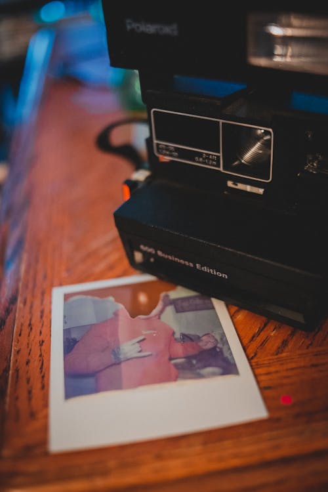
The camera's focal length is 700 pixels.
From this vantage point, how far off is the polaroid photo? Measure in cm. Answer in JSON.
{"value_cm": 30.9}

Measured side to side, is the polaroid photo larger than 20 centimetres? Answer in JSON.
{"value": false}

